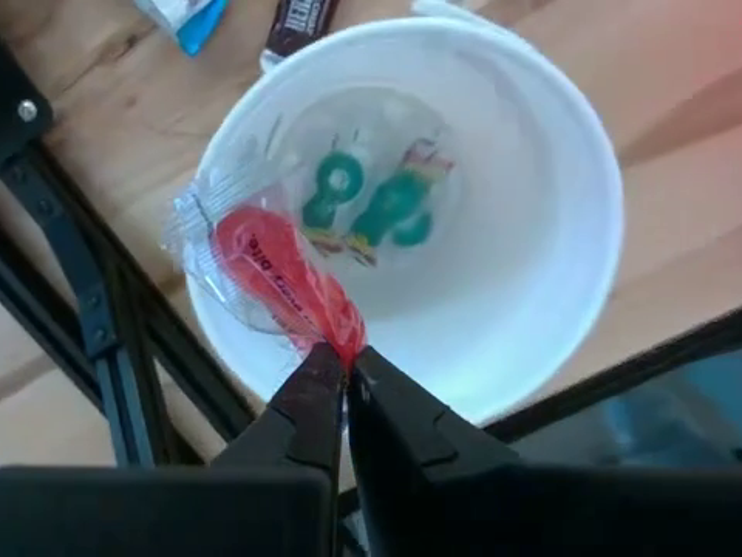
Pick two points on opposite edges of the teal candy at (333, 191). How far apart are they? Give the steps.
Actual size ≈ 4.2 cm
Edges: (315, 228), (351, 156)
Apparent size = sqrt((351 - 315)^2 + (228 - 156)^2) = 80 px
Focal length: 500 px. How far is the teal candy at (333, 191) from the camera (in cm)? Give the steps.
Distance from the camera = focal length * actual size / apparent size = 500 * 4.2 / 80 = 26.2 cm
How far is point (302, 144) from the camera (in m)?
0.258
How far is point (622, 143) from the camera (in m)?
0.268
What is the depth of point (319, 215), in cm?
27.2
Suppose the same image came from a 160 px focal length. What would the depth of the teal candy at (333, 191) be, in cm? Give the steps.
Distance from the camera = focal length * actual size / apparent size = 160 * 4.2 / 80 = 8.4 cm
